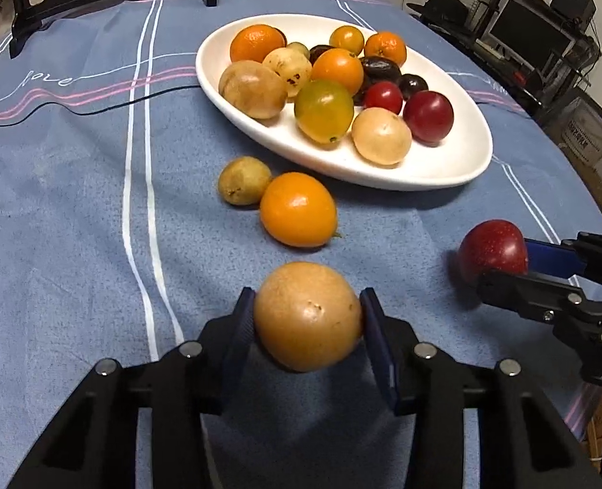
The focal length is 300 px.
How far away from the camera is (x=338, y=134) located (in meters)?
0.171

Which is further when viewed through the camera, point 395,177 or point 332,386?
point 395,177

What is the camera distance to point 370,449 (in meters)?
0.104

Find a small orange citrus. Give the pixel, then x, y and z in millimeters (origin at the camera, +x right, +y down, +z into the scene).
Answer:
[299, 209], at (-1, -16, 129)

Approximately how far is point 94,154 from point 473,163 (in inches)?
10.01

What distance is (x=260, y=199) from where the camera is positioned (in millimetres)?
149

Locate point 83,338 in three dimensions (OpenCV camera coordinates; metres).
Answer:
(-0.098, 0.045, 0.101)

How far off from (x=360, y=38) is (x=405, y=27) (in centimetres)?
24.4

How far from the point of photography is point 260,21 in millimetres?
229

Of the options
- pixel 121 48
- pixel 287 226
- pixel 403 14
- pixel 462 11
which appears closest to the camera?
pixel 287 226

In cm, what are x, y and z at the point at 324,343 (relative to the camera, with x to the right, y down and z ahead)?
(0.8, 3.6, 10.1)

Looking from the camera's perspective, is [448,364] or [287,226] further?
[287,226]

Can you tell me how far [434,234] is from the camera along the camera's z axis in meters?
0.171

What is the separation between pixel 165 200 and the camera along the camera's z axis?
143 millimetres

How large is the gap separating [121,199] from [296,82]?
0.457ft

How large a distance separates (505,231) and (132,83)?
0.926ft

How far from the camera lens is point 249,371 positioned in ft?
0.375

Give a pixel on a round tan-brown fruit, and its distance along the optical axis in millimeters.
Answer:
(307, 315), 102 millimeters

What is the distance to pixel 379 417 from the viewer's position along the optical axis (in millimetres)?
113
